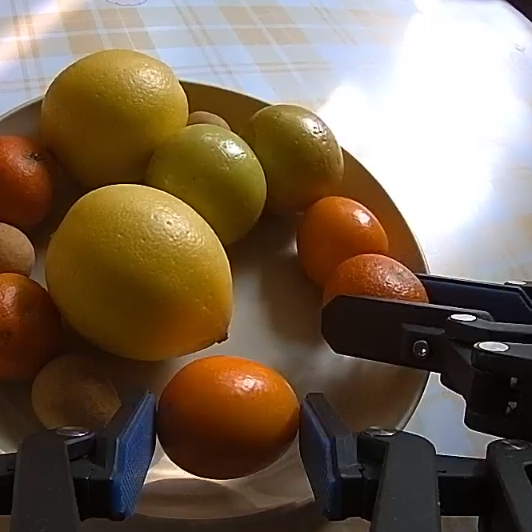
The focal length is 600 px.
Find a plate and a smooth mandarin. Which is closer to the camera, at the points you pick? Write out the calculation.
Plate: pixel (393, 218), depth ~ 24.5 cm
Smooth mandarin: pixel (228, 416), depth ~ 13.4 cm
Depths: 13.4 < 24.5
Answer: smooth mandarin
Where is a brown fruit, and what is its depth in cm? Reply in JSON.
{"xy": [74, 390], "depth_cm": 16.9}
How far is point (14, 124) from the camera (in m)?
0.234
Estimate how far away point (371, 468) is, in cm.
10.0
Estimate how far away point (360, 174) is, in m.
0.257
